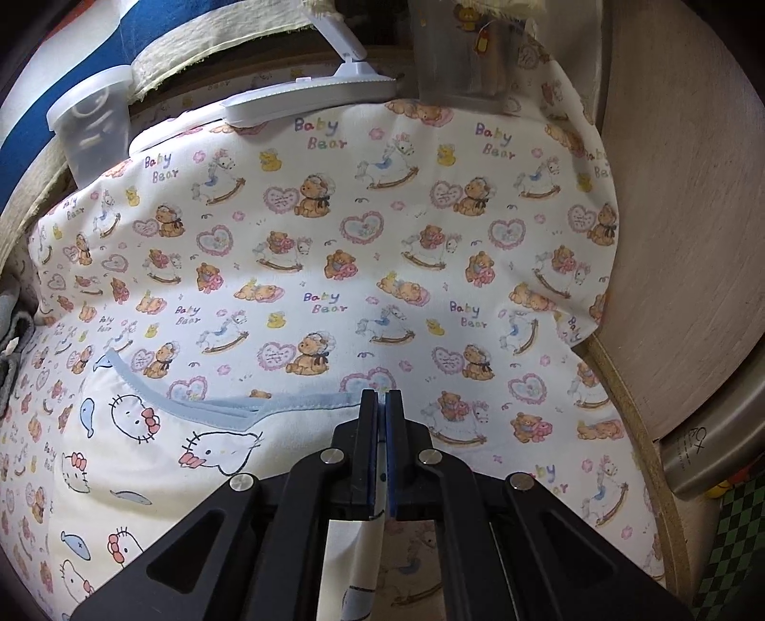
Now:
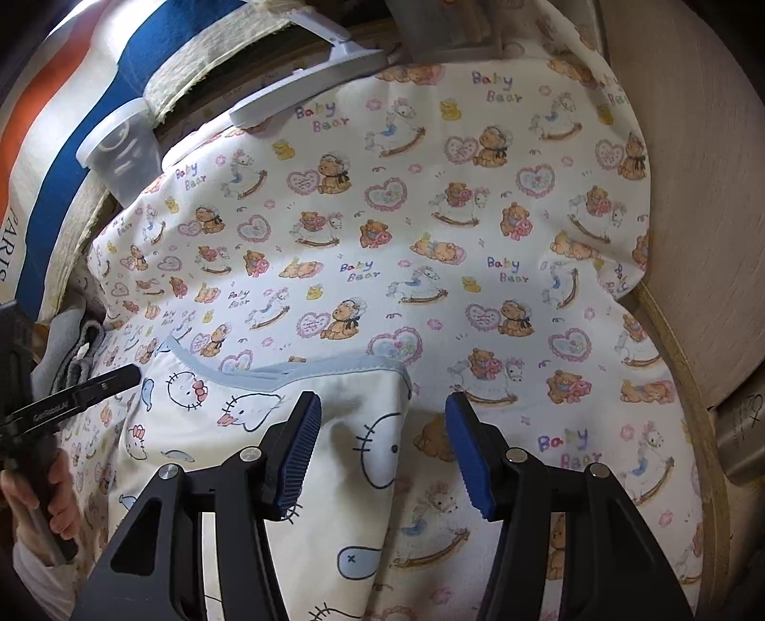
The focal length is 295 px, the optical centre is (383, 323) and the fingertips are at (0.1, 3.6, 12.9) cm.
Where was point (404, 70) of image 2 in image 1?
[414, 105]
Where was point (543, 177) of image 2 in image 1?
[514, 231]
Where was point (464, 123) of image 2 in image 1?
[455, 170]
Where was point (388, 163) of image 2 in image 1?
[373, 196]
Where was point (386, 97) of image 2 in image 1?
[390, 129]
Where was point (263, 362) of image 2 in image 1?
[220, 393]
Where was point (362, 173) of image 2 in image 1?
[343, 201]
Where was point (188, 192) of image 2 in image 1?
[154, 185]
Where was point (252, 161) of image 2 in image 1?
[233, 165]
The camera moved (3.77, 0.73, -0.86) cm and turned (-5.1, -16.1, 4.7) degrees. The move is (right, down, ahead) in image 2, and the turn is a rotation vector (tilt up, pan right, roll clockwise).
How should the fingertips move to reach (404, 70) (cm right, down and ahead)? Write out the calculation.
In image 1: (414, 105)
Lens distortion: significant, but it mostly cancels in the depth
With the camera's turn undone = (414, 105) rotated by (5.1, 16.1, -4.7) degrees = (486, 39)
Disparity in x = 486 - 404 = 82 px
Pixels from centre = 486 - 383 = 103 px
Depth = (focal length * move right - pixels from centre * move ahead) / disparity = (295 * 3.77 - 103 * (-0.86)) / 82 = (1112.15 - (-88.58)) / 82 = 1200.73 / 82 = 14.6 cm
Right of the camera ≈ 1.4 cm
Down from the camera ≈ -17.3 cm
From the fingertips = (right, down, depth) - fingertips = (1.4, -17.3, 14.6) - (0.1, 3.6, 12.9) = (1.3, -20.9, 1.7) cm
Between the fingers? no
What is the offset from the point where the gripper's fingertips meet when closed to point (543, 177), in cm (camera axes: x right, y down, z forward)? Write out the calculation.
In image 1: (514, 231)
Lens distortion: too large to triangulate
Estimated depth ≈ 19.7 cm
Right of the camera ≈ 13.3 cm
Down from the camera ≈ -12.1 cm
From the fingertips = (right, down, depth) - fingertips = (13.3, -12.1, 19.7) - (0.1, 3.6, 12.9) = (13.2, -15.7, 6.8) cm
Between the fingers? no
